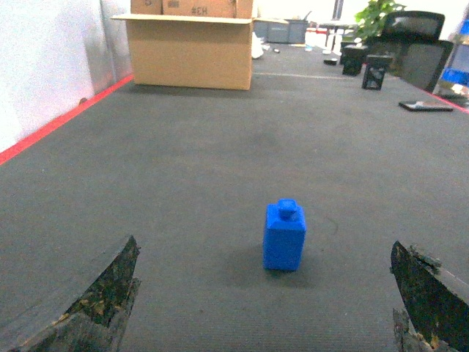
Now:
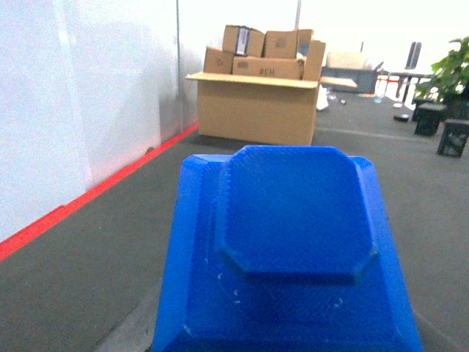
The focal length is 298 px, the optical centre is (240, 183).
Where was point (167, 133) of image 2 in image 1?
[100, 84]
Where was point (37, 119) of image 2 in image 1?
out of view
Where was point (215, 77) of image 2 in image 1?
[144, 17]
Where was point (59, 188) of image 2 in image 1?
out of view
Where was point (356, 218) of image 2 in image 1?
on the gripper
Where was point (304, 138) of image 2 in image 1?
[243, 78]
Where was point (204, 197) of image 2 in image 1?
moved
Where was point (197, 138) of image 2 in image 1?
[134, 88]
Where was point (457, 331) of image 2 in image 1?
[380, 205]
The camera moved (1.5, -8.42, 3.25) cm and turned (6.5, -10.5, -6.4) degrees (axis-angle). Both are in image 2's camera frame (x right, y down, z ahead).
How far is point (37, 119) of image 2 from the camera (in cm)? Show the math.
Same point in image 1: out of view, so can't triangulate
Depth ≈ 58.6 cm
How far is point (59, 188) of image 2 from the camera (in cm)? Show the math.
Same point in image 1: out of view, so can't triangulate
Depth ≈ 66.6 cm
